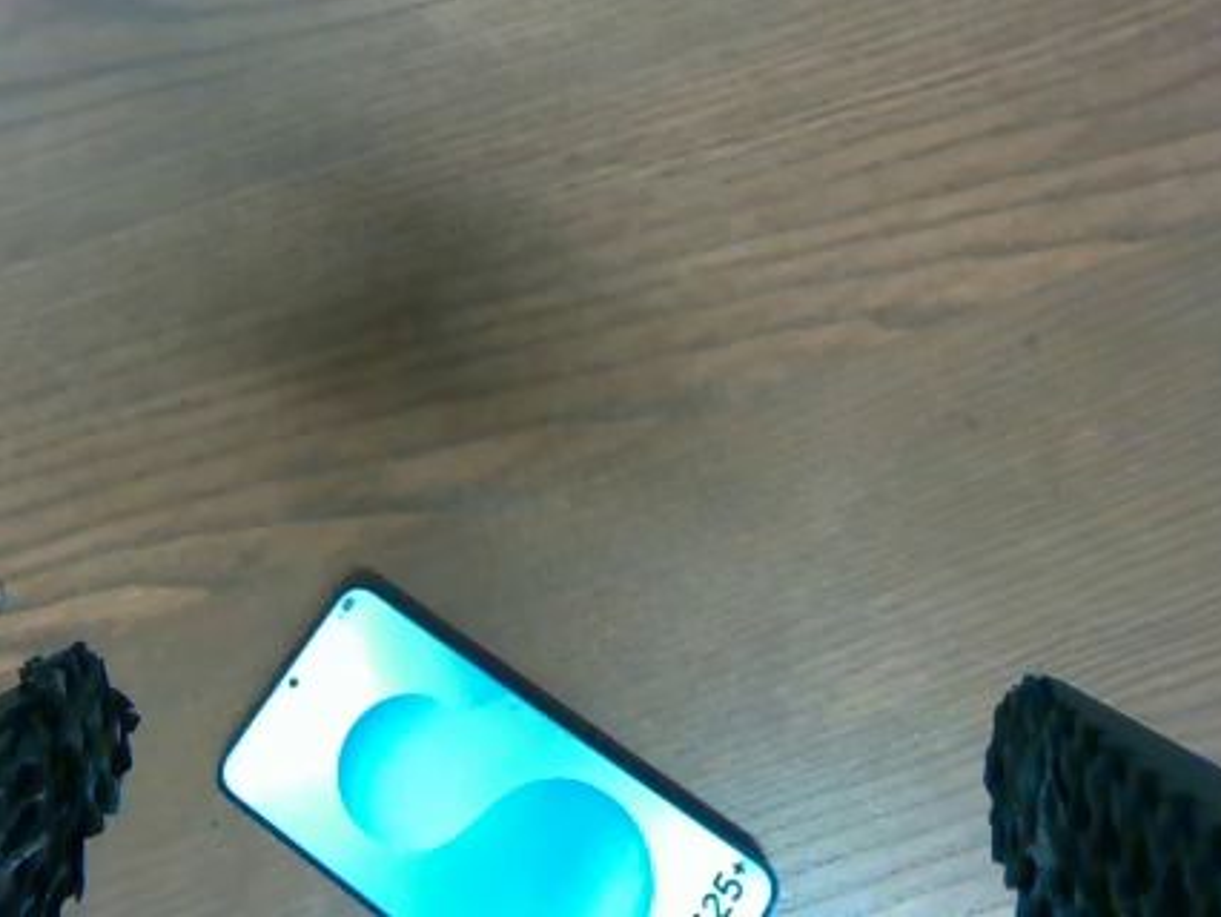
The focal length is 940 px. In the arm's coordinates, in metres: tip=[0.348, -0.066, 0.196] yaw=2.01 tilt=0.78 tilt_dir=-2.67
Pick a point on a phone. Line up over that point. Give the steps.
Phone: pixel (437, 783)
Spot straight below the gripper: (568, 721)
Gap right in the image: about -0.038 m
Gap up in the image: about -0.018 m
Image right, in the arm's axes = (cos(yaw), sin(yaw)) = (cos(2.01), sin(2.01)) = (-0.425, 0.905)
Image up, in the arm's axes = (-sin(yaw), cos(yaw)) = (-0.905, -0.425)
Move = gap right * image right + gap up * image up = -0.038 * (-0.425, 0.905) + (-0.018) * (-0.905, -0.425) = (0.032, -0.027) m
Target = tip + move = (0.348, -0.066) + (0.032, -0.027) = (0.380, -0.093) m
Length of the move = sqrt(0.032^2 + (-0.027)^2) = 0.042 m
Already lined up (within 0.02 m)? 0.042 >= 0.02, so no
